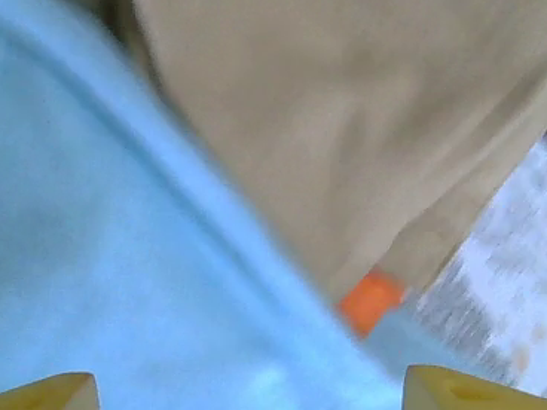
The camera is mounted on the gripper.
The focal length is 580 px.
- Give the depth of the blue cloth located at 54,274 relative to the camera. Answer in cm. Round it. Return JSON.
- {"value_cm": 18}
